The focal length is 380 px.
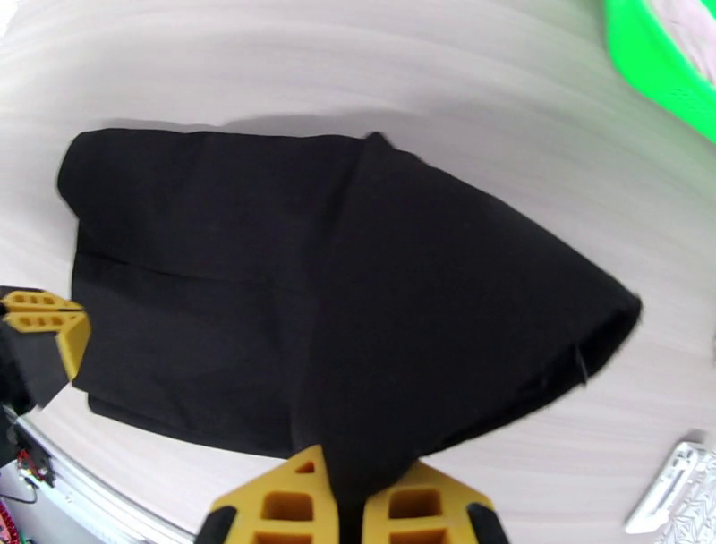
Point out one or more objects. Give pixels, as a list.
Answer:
- black garment (359,295)

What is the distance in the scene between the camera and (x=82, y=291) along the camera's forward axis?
0.820ft

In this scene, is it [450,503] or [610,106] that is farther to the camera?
[610,106]

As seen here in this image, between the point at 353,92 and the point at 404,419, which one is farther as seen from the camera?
the point at 353,92

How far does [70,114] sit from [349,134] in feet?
0.904

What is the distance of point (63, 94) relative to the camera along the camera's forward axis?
246 mm

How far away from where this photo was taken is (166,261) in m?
0.236

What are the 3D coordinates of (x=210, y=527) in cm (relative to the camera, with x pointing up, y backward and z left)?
(-4.5, -5.2, 2.6)

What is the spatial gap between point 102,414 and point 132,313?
4.91 inches

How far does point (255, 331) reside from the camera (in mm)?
237

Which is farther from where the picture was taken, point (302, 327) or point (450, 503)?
point (302, 327)

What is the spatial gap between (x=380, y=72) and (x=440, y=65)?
39 mm

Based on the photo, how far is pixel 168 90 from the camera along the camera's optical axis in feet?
0.764

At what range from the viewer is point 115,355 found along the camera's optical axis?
0.833ft

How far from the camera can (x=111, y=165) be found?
0.728ft

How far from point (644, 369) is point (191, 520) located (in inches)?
16.54

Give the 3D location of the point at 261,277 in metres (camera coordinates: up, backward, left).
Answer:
(-0.001, -0.231, 0.058)

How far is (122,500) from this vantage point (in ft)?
0.950
